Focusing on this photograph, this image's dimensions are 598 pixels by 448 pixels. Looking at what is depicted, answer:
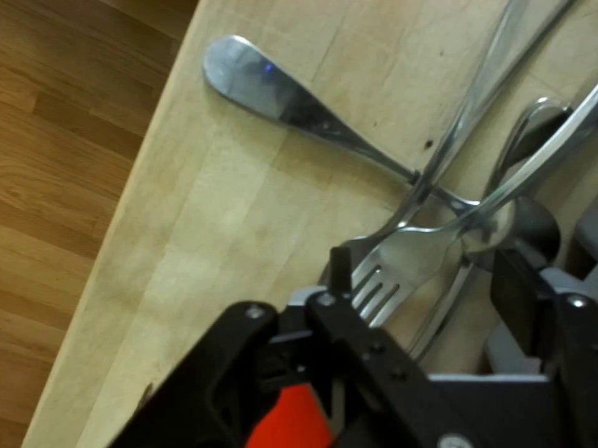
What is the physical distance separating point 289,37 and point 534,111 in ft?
0.32

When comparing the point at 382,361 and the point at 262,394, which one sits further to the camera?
the point at 262,394

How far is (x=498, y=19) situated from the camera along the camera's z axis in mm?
159

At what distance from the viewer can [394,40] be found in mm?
160

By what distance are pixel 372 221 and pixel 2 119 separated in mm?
1125

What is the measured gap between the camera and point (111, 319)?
0.20m

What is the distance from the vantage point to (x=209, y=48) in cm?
15.9

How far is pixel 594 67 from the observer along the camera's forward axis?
0.17m

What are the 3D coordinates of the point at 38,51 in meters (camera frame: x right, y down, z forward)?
(-0.539, -0.360, 1.003)

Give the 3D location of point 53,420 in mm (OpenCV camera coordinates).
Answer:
(-110, 88, 215)

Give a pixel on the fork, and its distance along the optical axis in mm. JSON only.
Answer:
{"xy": [415, 251], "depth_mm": 187}

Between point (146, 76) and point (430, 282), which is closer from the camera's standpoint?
point (430, 282)

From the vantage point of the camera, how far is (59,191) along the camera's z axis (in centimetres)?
111.8

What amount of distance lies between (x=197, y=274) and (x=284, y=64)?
90mm

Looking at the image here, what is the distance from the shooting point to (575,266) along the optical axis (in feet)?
0.64

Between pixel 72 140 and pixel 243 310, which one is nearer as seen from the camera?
pixel 243 310

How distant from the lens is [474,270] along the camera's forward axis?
192 millimetres

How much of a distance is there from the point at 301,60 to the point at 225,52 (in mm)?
26

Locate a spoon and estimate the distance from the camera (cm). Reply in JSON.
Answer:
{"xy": [531, 233], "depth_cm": 18.3}
